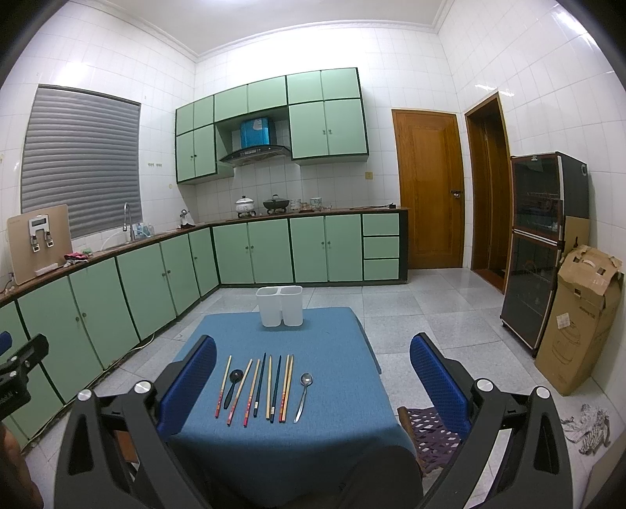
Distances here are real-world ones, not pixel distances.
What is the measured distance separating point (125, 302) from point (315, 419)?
5.528 feet

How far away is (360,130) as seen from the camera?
2150mm

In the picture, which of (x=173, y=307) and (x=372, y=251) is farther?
(x=372, y=251)

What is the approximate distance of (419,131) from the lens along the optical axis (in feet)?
7.970

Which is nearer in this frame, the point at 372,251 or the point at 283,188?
the point at 372,251

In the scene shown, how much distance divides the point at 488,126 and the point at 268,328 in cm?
331.7

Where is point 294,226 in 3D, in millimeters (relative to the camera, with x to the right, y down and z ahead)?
(-197, -415, 2450)

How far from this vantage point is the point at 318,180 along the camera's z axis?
280.4 cm

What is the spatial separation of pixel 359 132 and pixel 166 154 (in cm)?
232.0

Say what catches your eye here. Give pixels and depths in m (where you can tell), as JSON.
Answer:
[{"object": "cardboard box", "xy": [582, 316]}, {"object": "patterned cushion", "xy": [430, 431]}, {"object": "small black spoon", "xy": [233, 381], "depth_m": 0.530}, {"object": "white two-compartment holder", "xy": [279, 304], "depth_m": 0.785}, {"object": "blue cloth", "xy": [336, 333], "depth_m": 0.739}, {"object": "metal spoon", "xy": [303, 393], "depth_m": 0.492}]

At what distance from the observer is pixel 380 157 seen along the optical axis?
2.613m

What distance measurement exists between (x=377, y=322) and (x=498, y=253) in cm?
217.3

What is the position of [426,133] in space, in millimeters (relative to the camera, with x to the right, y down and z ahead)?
(1408, -1653, 2421)

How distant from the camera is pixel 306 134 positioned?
224.5cm

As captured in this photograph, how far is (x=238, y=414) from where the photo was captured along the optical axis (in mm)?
429

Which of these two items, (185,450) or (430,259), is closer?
(185,450)

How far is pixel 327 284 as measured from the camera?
102.04 inches

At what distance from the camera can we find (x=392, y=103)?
7.788 feet
